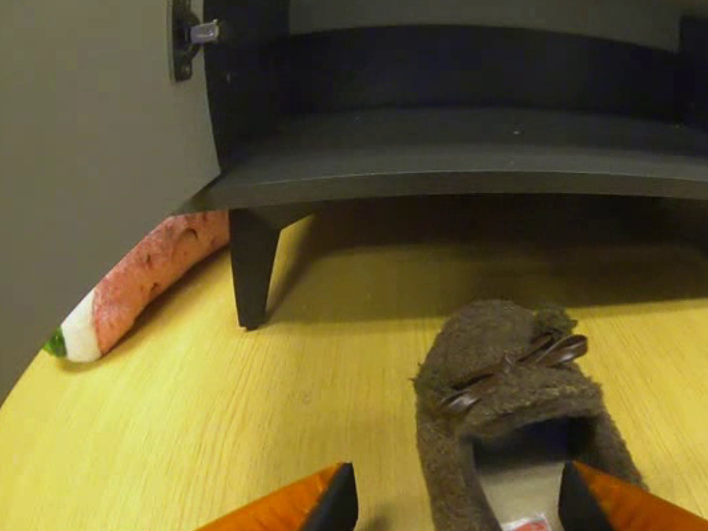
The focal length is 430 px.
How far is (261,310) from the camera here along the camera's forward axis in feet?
1.015

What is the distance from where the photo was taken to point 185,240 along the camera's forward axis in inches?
13.47

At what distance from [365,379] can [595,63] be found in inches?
17.71

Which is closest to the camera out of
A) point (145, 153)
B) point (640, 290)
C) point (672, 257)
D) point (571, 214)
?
point (145, 153)

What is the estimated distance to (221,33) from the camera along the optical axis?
0.688ft

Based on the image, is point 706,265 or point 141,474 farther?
point 706,265

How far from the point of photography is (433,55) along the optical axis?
0.407 meters

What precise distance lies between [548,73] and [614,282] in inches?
11.18

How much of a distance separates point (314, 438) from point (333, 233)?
0.845 feet

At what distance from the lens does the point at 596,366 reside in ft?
0.732

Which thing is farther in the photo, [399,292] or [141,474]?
[399,292]

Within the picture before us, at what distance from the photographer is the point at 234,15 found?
0.246 metres

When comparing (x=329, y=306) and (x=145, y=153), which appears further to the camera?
(x=329, y=306)

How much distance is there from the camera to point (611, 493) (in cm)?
9.8

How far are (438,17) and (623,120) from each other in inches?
9.19

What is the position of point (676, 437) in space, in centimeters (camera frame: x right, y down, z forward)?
(16.9, 10.5, 16.2)

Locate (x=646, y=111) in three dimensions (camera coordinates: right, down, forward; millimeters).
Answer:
(338, -229, 398)

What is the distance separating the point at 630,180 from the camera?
0.200 m

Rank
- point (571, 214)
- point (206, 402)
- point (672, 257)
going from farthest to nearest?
point (571, 214), point (672, 257), point (206, 402)

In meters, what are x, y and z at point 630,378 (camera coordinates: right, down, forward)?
(0.164, 0.077, 0.208)

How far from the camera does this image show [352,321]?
0.303 metres

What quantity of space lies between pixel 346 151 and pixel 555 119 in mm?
210

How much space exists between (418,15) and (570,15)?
16.7cm
